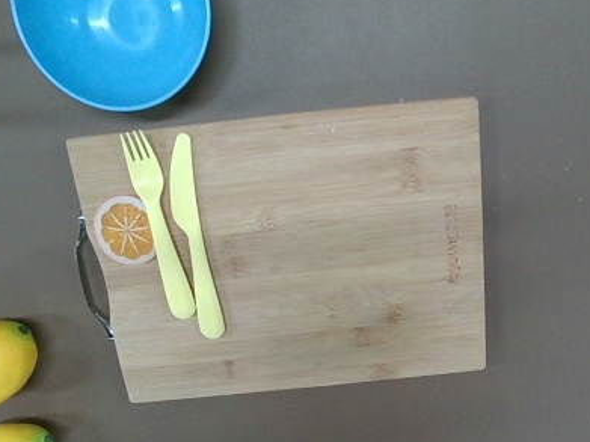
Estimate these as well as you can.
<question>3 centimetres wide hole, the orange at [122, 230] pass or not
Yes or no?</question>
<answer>no</answer>
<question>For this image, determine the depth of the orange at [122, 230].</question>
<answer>0.477 metres</answer>
